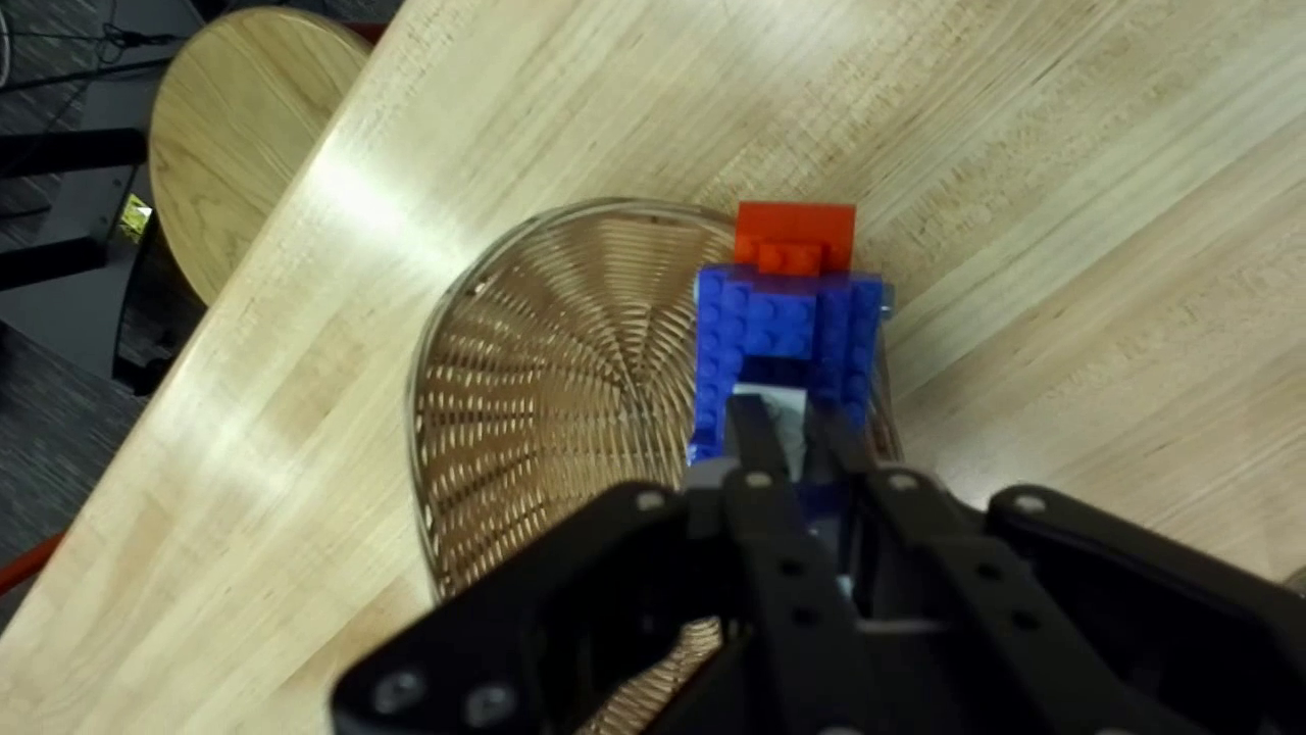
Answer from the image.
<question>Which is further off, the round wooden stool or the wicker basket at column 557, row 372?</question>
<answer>The round wooden stool.</answer>
